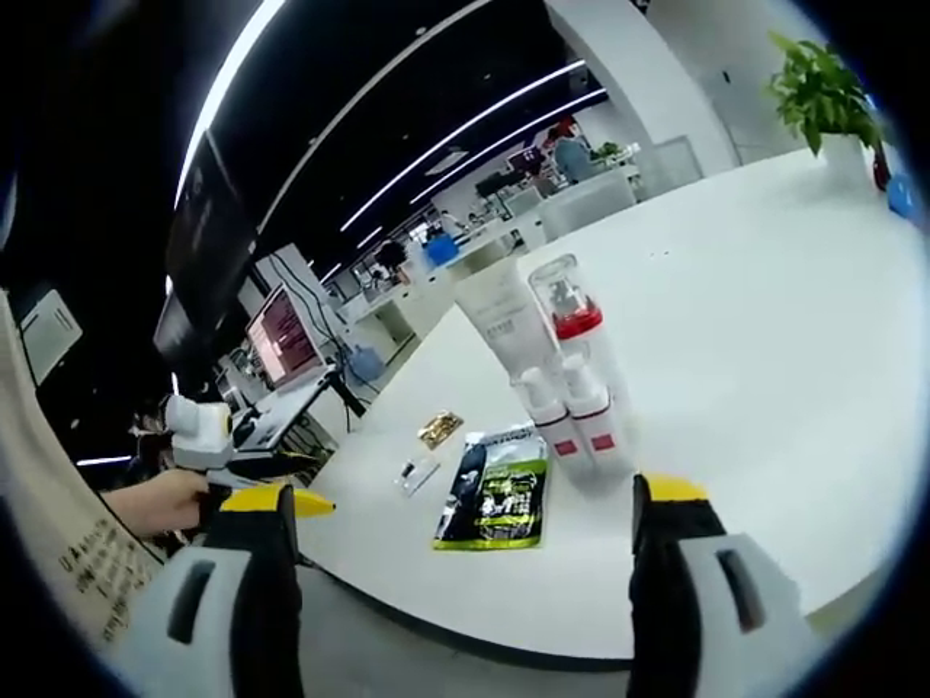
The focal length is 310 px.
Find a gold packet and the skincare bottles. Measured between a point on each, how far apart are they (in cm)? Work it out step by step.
Gold packet: at (438, 428), depth ≈ 45.3 cm
Skincare bottles: at (592, 419), depth ≈ 18.6 cm
Offset across the image ≈ 14.3 cm
Depth offset = 45.3 - 18.6 = 26.7 cm
Total distance = sqrt(offset across the image^2 + depth offset^2) = sqrt(14.3^2 + 26.7^2) = 30.3 cm
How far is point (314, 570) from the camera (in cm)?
29.6
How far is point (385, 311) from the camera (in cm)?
378.7
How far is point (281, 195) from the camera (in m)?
2.824
